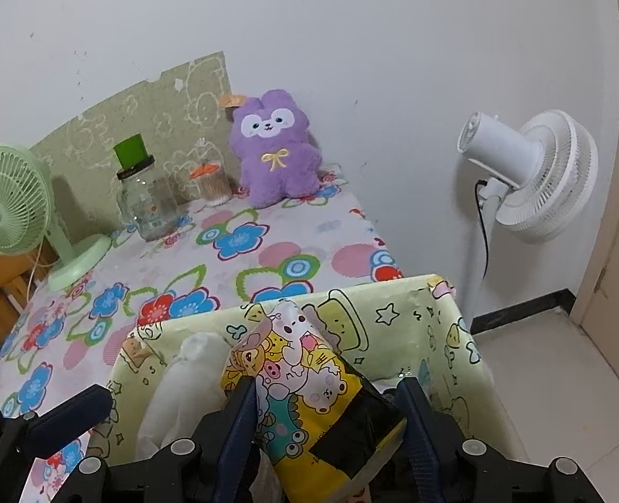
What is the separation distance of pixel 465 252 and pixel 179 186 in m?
0.736

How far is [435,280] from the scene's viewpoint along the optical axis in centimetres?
16.5

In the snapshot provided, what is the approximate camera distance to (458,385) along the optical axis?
0.125 m

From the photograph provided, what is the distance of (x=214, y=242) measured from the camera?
47.0cm

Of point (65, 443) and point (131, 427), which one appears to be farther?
point (131, 427)

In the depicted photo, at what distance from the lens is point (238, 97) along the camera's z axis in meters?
0.557

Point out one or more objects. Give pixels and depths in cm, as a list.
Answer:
- pale yellow cartoon-printed box (384, 305): 17.2 cm
- purple plush rabbit (275, 146): 50.7 cm
- yellow cartoon-printed pack (309, 389): 10.7 cm
- white floor fan (526, 173): 49.6 cm
- white soft pack (183, 389): 13.3 cm

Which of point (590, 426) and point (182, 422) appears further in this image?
point (590, 426)

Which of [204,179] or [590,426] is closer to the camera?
[204,179]

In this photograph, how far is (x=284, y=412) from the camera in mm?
105

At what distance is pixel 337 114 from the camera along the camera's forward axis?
0.609 metres

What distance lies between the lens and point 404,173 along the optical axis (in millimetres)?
690

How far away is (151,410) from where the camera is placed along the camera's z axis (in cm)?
12.7

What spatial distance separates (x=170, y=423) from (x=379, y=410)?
90 millimetres

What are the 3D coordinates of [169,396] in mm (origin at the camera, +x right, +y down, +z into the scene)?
(-67, 65, 130)

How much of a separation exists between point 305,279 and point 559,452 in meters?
0.950

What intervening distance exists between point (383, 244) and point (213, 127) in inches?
16.65

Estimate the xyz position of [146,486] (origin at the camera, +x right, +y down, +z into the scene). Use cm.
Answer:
(-3.9, 5.2, 5.3)
